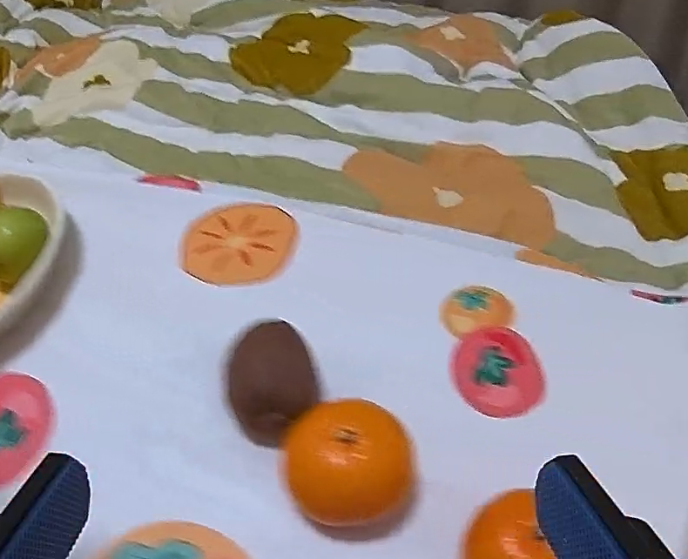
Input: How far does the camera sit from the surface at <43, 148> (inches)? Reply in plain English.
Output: The surface at <43, 148> lies at roughly 31.1 inches from the camera.
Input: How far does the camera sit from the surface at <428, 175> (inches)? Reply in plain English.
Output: The surface at <428, 175> lies at roughly 27.5 inches from the camera.
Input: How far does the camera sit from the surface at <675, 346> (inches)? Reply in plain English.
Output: The surface at <675, 346> lies at roughly 12.1 inches from the camera.
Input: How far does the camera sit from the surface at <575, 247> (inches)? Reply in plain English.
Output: The surface at <575, 247> lies at roughly 24.0 inches from the camera.
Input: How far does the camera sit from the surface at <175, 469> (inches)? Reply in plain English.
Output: The surface at <175, 469> lies at roughly 10.0 inches from the camera.
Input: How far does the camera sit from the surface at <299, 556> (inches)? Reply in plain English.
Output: The surface at <299, 556> lies at roughly 8.9 inches from the camera.
